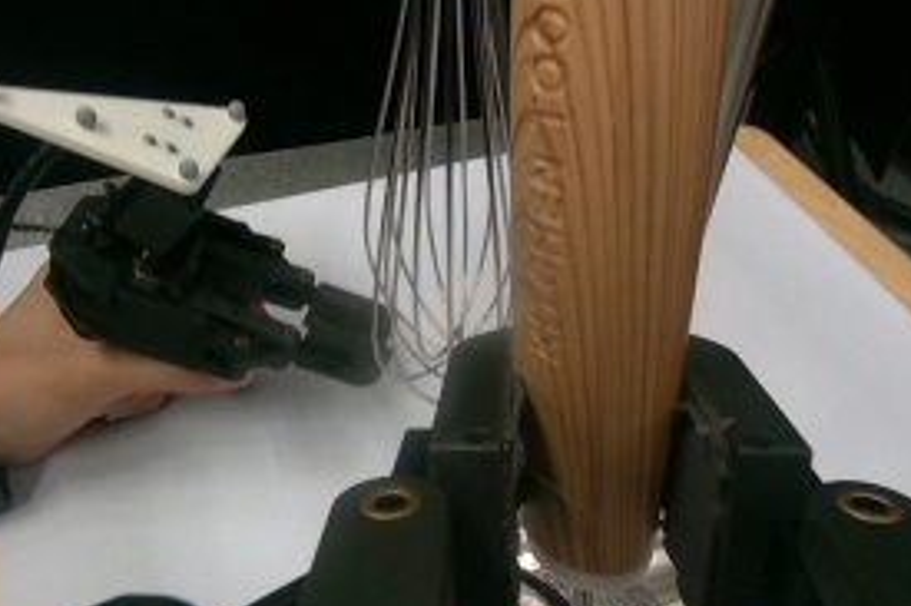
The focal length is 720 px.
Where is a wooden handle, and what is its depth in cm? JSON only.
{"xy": [617, 21], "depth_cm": 6.7}
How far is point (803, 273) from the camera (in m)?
0.453
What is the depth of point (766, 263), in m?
0.458
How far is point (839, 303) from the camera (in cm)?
43.7
